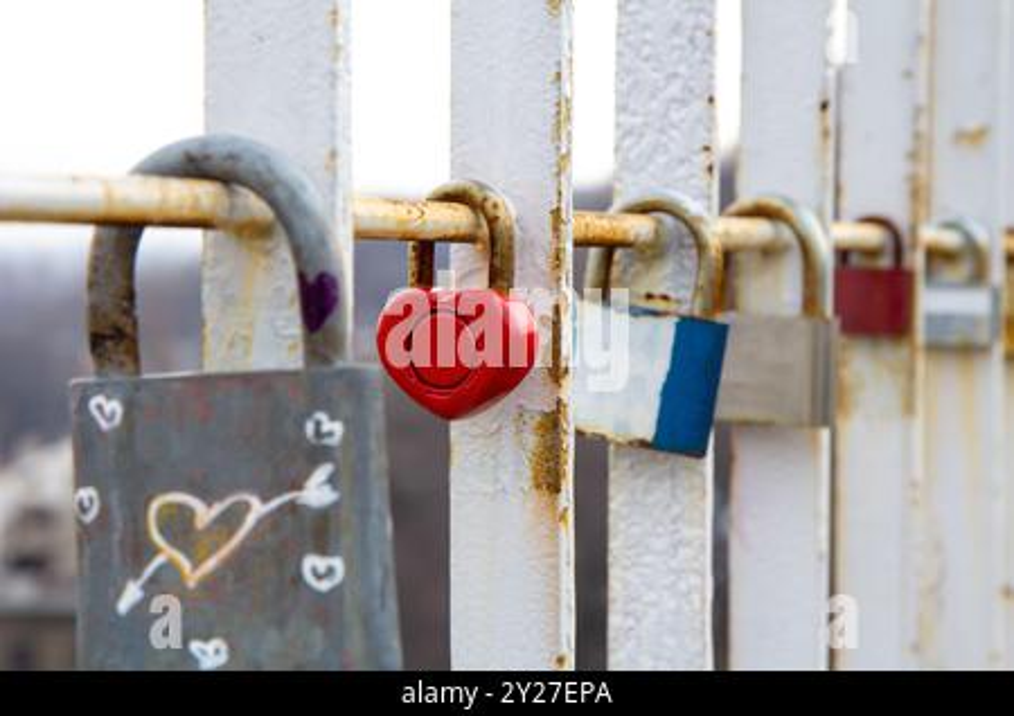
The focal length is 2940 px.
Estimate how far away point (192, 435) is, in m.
0.678
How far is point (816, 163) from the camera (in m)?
1.130
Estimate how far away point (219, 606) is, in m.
0.679
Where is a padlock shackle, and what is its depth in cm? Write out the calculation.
Location: (289, 215)
Edges: (89, 280), (332, 228)
Apparent span = sqrt((332 - 89)^2 + (280 - 228)^2) = 249 px
Physical span: about 5.9 cm
Distance = focal length * physical span / apparent span = 2940 * 5.9 / 249 = 69.7 cm
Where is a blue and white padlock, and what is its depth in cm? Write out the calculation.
Location: (652, 352)
Edges: (636, 444), (677, 197)
Apparent span = sqrt((677 - 636)^2 + (444 - 197)^2) = 250 px
Physical span: about 8.3 cm
Distance = focal length * physical span / apparent span = 2940 * 8.3 / 250 = 97.6 cm
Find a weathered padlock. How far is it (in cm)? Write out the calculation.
Location: (233, 473)
Edges: (219, 136), (242, 667)
Apparent span = sqrt((242 - 219)^2 + (667 - 136)^2) = 531 px
Physical span: about 12.3 cm
Distance = focal length * physical span / apparent span = 2940 * 12.3 / 531 = 68.1 cm
